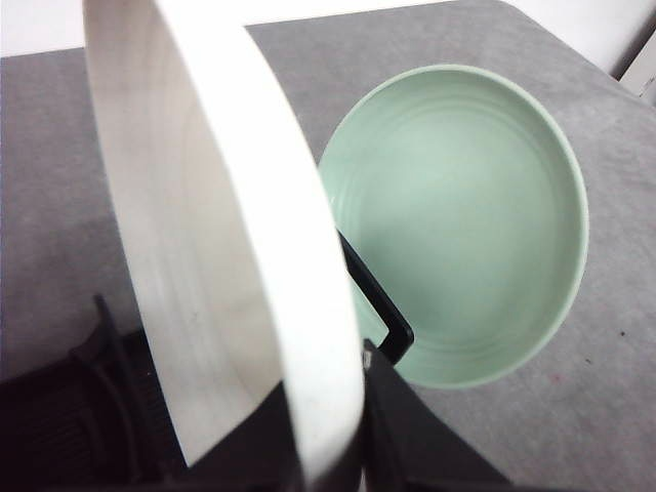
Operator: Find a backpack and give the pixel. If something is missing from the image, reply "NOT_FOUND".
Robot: NOT_FOUND
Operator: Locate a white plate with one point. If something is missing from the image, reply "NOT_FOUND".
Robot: <221, 256>
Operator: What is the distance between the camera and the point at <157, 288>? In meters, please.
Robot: 0.223 m
